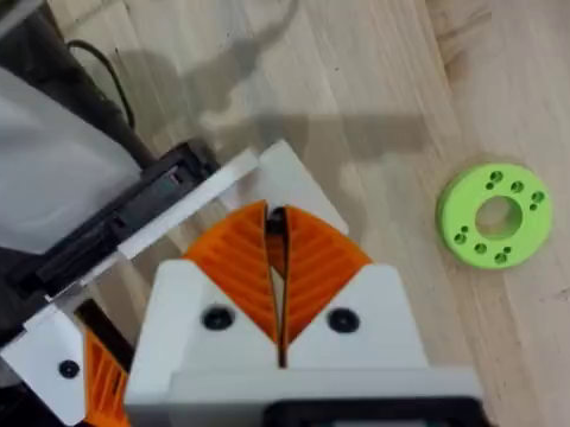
Where along the depth axis is the spot at (314, 225), counting from the camera? No need to be exact.
Answer:
roughly 17cm
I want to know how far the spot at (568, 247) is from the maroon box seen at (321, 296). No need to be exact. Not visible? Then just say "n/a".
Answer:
n/a
